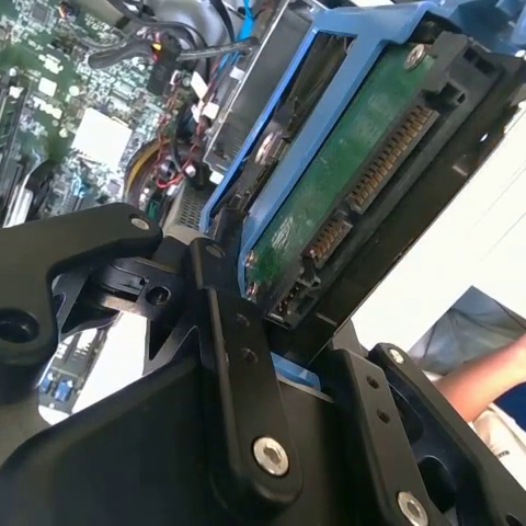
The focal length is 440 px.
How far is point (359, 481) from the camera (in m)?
0.076
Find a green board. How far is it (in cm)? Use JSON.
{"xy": [390, 87], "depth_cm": 9.4}
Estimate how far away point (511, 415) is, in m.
0.844
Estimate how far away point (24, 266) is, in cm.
7.7
